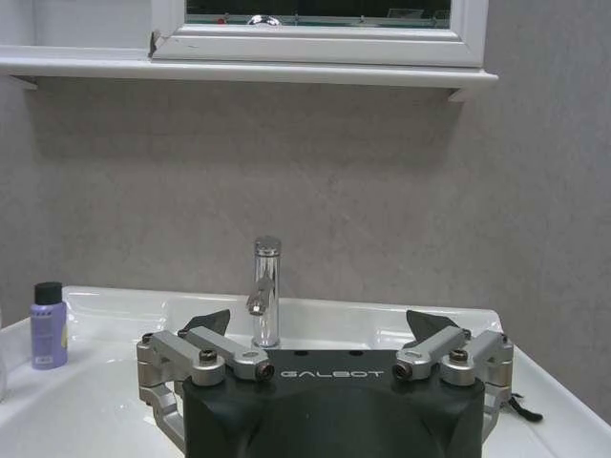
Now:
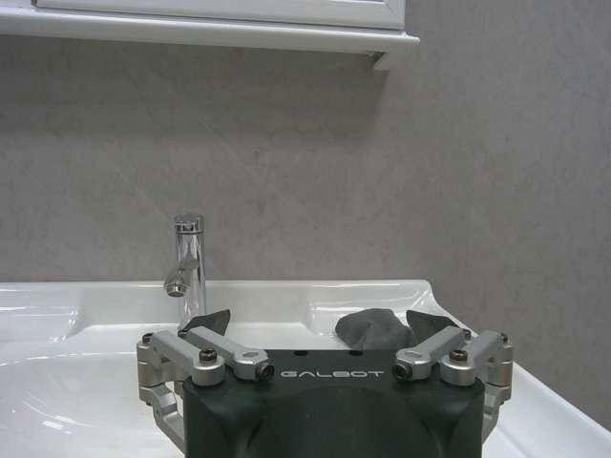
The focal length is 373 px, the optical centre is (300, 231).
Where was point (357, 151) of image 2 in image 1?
[428, 180]
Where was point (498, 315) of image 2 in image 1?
[573, 351]
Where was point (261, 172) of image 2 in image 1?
[333, 198]
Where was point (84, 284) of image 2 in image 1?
[171, 295]
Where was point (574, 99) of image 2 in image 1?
out of view
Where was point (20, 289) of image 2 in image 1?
[119, 296]
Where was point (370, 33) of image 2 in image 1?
[448, 72]
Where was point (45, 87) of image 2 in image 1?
[148, 121]
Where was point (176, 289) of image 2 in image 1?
[256, 309]
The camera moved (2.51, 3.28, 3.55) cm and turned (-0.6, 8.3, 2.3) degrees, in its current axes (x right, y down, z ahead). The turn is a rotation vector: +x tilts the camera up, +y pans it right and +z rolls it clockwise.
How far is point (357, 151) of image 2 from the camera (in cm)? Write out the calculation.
Match in image 1: (428, 180)
Lens distortion: small
Corrected for the turn = (428, 180) rotated by (0.6, -8.3, -2.3) degrees = (368, 174)
Disparity in y = 174 - 151 = 23 px
Pixels from centre = 174 - 231 = -57 px
Depth = (focal length * move down - pixels from centre * move ahead) / disparity = (373 * 3.28 - (-57) * 3.55) / 23 = (1223.44 - (-202.35)) / 23 = 1425.79 / 23 = 62.0 cm
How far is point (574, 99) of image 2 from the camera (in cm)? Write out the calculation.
Match in image 1: out of view, so can't triangulate
Depth by eye: about 62.9 cm
